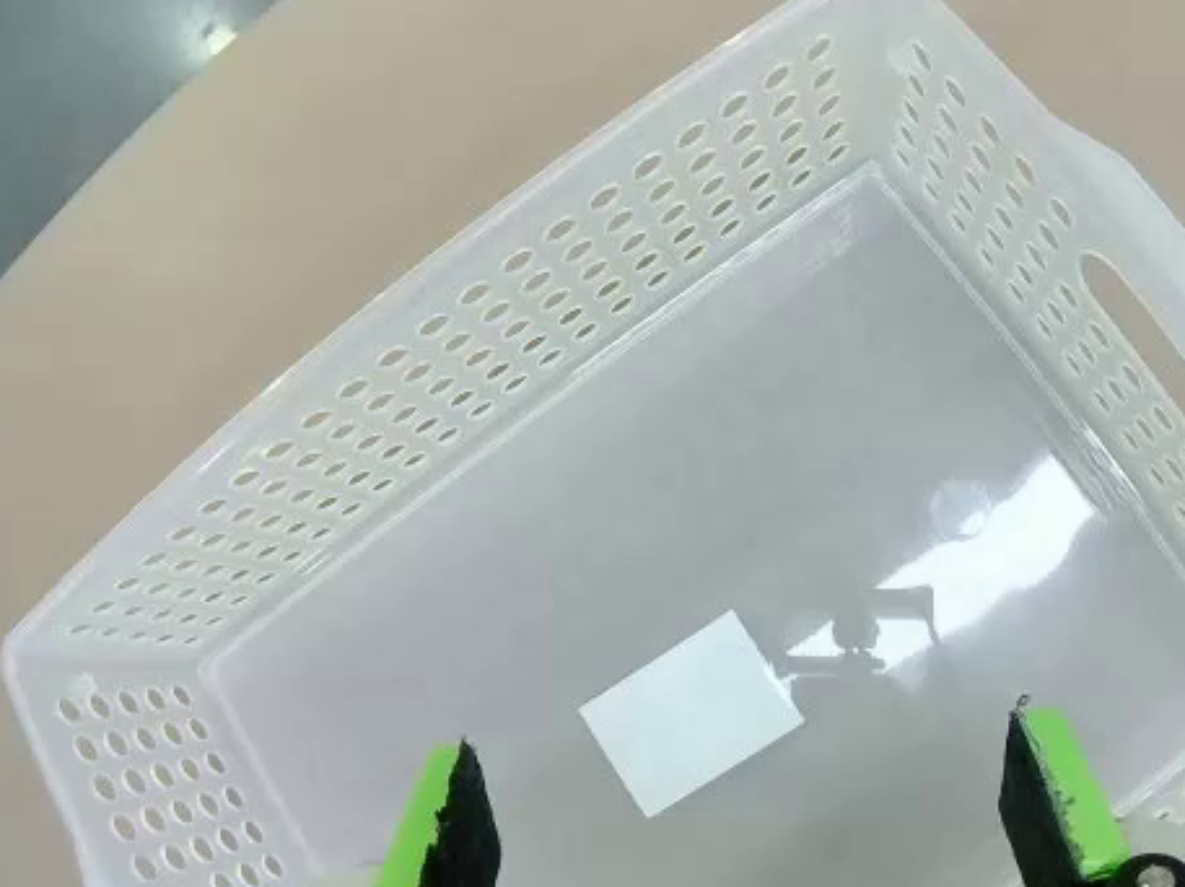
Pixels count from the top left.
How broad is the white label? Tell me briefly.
About 3.5 centimeters, judging by the image.
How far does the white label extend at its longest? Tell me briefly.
close to 5.1 centimeters
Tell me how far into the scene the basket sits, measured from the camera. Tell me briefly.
Roughly 22.1 centimeters.
